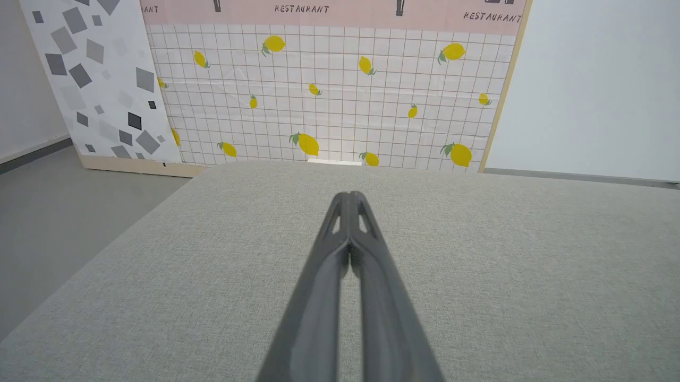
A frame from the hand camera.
Question: Hey, which is nearer the camera, the surface at (454, 230) or the surface at (114, 333)?
Answer: It looks like the surface at (114, 333) is nearer.

Question: For the surface at (534, 152) and the surface at (341, 60), whose distance to the camera is larger?
Answer: I'd go with the surface at (534, 152).

Question: What is the range offset of the surface at (597, 109) behind the surface at (89, 327)?
Answer: It's 78.9 centimetres deeper.

Question: Along the viewing direction, how far away is the surface at (570, 149)?
Answer: Somewhere near 111.1 centimetres.

Question: The surface at (454, 230) to the surface at (114, 333), how far?
Answer: Around 37.5 centimetres.

